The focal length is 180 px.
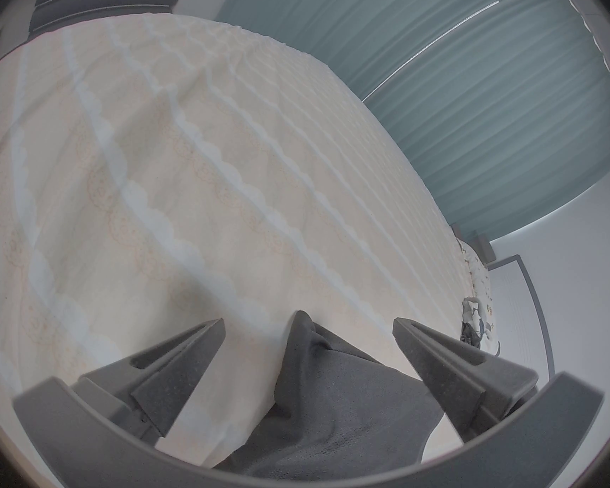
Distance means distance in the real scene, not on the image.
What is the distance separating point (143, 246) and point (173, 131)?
10.4 cm

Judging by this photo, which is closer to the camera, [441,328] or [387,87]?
[441,328]

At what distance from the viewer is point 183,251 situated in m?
0.10

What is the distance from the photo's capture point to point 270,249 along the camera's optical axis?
0.485 feet

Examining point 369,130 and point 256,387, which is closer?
point 256,387

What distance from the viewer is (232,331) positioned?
0.11m

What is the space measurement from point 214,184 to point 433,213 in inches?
38.75

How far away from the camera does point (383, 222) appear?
310mm

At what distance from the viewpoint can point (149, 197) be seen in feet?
0.32

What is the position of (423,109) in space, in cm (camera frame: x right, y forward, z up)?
(82.8, 94.6, 92.8)

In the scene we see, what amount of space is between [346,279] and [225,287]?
0.13m

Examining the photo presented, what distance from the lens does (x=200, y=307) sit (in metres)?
0.10

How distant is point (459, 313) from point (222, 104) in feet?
2.75

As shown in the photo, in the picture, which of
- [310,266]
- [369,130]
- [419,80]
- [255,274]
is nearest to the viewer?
[255,274]

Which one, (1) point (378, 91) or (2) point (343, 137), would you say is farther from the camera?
(1) point (378, 91)

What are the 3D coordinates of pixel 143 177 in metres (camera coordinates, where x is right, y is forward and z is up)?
(-0.112, 0.096, 0.044)

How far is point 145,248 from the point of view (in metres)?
0.09

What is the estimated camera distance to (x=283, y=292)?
141 millimetres

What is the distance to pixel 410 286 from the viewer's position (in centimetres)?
29.4

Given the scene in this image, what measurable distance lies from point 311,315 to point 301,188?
13.3cm

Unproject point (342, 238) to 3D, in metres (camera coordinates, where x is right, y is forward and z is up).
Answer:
(0.044, 0.215, 0.006)

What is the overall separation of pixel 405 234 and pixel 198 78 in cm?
45.0

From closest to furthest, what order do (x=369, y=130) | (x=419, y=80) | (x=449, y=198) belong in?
(x=369, y=130)
(x=419, y=80)
(x=449, y=198)
